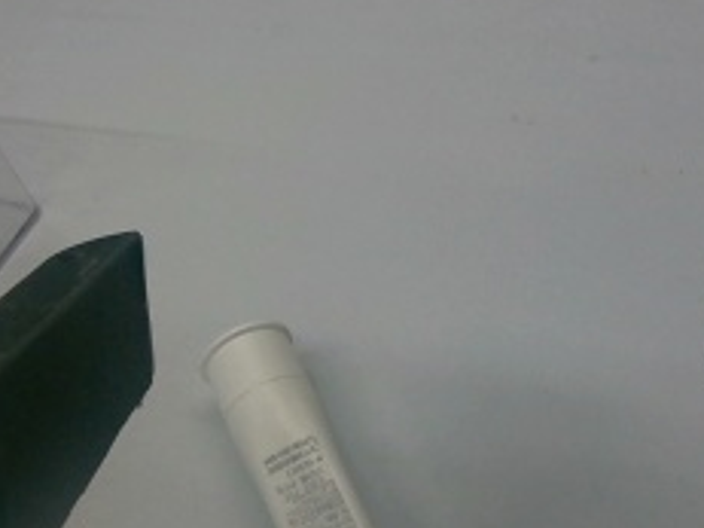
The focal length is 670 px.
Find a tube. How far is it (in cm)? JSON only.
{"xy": [297, 468], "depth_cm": 15.3}
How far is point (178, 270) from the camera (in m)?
0.226
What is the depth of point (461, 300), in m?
0.206
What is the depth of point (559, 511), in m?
0.163
